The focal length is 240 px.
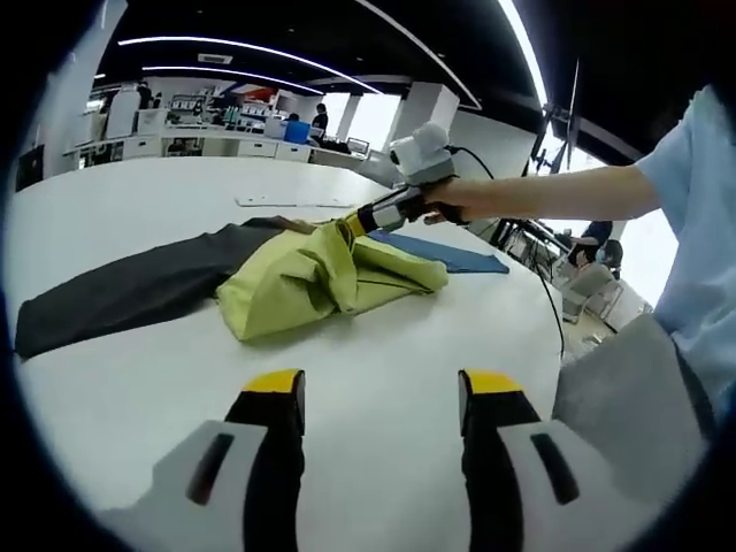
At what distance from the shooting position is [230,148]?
189.5cm

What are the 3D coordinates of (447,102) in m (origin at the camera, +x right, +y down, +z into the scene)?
(1.302, -3.173, 3.671)

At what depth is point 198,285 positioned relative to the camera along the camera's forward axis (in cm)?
18.7

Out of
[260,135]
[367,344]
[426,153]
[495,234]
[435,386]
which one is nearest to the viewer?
[435,386]

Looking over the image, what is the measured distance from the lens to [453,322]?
0.295m

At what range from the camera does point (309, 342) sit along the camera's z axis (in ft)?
0.640

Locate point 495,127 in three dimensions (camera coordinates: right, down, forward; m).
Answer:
(2.425, -2.997, 4.011)

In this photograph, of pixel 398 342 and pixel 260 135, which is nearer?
pixel 398 342

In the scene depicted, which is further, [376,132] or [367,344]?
[376,132]

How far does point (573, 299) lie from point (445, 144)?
71.55 inches

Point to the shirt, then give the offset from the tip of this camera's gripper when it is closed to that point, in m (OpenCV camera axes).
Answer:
(315, 273), offset (-0.053, -0.048, 0.084)

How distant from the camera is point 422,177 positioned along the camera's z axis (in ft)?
0.919

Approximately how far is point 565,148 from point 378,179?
212.3cm

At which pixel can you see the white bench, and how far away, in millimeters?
(380,358), 206 millimeters

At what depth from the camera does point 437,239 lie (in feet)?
1.964

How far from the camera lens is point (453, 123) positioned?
454.7 centimetres

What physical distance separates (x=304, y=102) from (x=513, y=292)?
751.0cm

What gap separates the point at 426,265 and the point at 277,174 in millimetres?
620

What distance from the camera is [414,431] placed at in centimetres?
14.9
